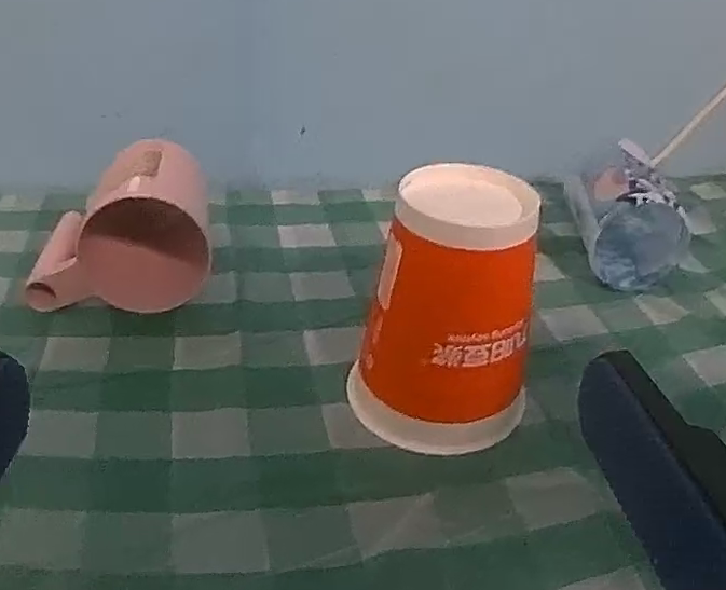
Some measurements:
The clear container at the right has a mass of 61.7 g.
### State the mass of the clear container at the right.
61.7 g

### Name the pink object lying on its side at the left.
A pink cup with a handle

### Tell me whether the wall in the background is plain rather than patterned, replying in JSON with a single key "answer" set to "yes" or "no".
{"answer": "yes"}

### So how far away from us is the pink mug at (138, 232) in this picture? Use a full sentence.
From where the picture was taken, the pink mug at (138, 232) is about 0.360 meters away.

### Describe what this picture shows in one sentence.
An upside-down orange and white paper cup stands on a green and white checked tablecloth between a pink cup and a clear bluish container, both lying on their sides, with dark gripper fingers at the edges of the view.

